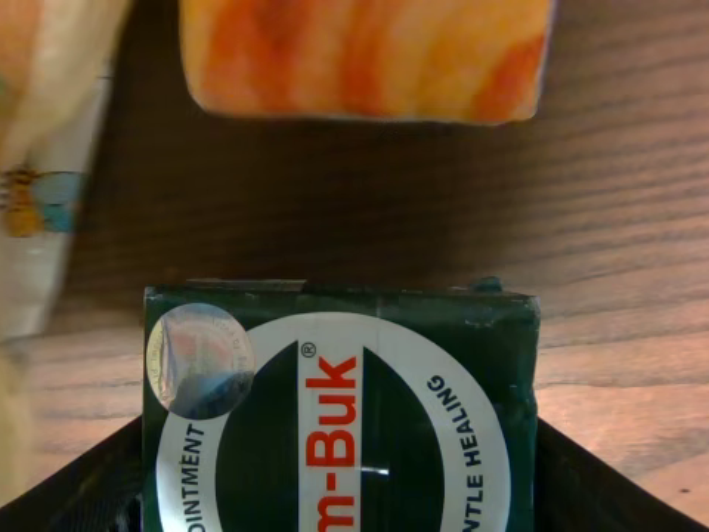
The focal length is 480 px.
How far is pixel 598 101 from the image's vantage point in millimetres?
99

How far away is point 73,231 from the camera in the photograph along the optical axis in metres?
0.102

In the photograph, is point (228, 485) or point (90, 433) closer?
point (228, 485)

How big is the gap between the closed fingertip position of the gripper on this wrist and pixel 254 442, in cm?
3.0

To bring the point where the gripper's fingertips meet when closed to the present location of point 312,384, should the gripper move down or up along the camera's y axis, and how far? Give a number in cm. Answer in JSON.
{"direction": "up", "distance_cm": 1.7}

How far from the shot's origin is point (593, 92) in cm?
9.8

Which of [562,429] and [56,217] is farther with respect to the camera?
[562,429]

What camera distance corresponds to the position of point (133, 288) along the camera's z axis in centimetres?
10.7

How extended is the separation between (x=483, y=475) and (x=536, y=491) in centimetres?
1.0

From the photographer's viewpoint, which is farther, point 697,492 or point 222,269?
point 697,492

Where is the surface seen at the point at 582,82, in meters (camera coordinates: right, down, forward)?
(0.046, -0.037, 0.098)

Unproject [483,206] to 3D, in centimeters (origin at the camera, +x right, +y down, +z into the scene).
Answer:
(2.8, -1.3, 10.5)

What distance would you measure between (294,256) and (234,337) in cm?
4.1

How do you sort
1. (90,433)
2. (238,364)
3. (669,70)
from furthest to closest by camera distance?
(90,433), (669,70), (238,364)

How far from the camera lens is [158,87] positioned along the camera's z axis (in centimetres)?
9.3

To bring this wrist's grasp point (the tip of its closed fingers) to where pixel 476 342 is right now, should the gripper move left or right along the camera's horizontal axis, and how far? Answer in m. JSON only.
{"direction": "right", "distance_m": 0.022}

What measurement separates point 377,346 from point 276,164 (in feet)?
0.164

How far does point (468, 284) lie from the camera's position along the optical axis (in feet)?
0.366

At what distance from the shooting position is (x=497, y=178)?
103 mm

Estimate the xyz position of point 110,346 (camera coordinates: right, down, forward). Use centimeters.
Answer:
(-5.9, 1.9, 11.2)

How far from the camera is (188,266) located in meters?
0.106

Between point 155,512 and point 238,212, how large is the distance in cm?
5.9

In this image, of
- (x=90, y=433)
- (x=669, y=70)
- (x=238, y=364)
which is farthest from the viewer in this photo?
(x=90, y=433)

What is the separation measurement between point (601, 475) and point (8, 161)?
116 mm

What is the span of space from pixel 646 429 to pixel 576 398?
0.022 metres

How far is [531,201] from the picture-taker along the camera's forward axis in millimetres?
106

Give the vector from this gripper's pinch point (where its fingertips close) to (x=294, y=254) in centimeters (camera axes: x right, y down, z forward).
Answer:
(-0.8, -3.6, 1.2)
